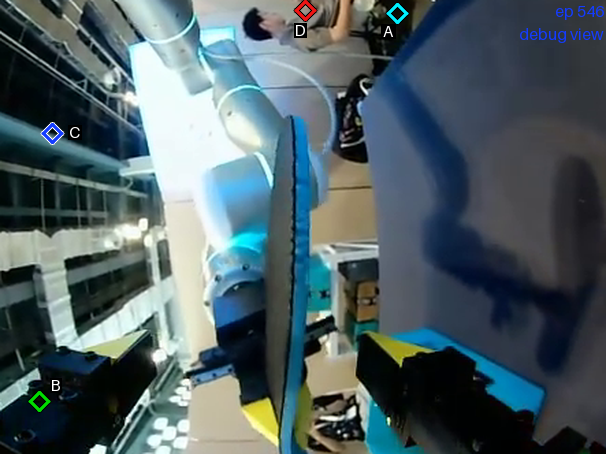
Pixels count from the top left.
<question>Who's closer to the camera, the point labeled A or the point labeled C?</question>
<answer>The point labeled A</answer>
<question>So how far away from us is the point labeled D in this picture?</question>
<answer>2.00 meters</answer>
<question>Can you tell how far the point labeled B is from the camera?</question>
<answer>0.04 meters</answer>
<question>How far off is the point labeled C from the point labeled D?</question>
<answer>4.25 meters</answer>
